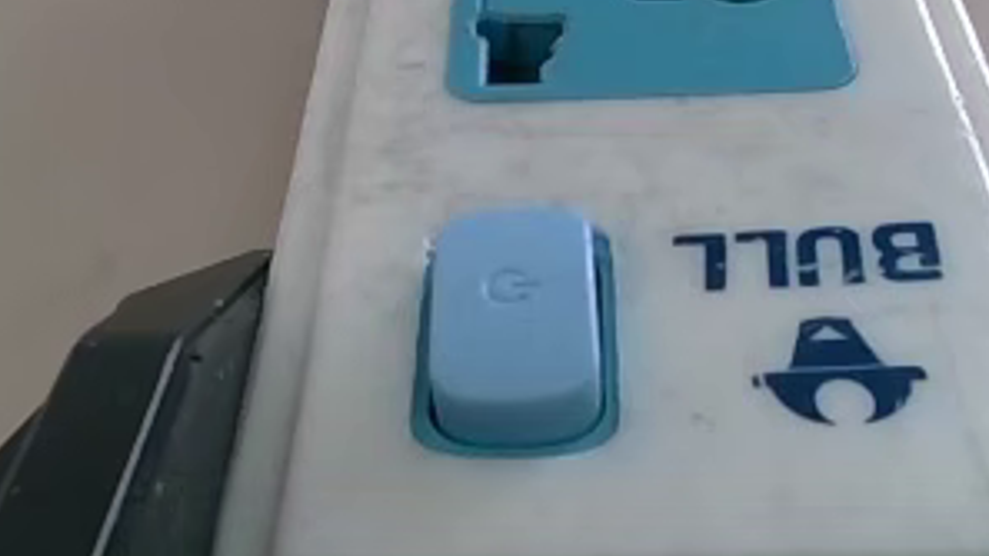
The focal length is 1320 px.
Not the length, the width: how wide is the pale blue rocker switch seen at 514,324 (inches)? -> 0.5 inches, roughly.
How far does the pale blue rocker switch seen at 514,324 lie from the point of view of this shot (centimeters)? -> Depth: 8.3 centimeters.
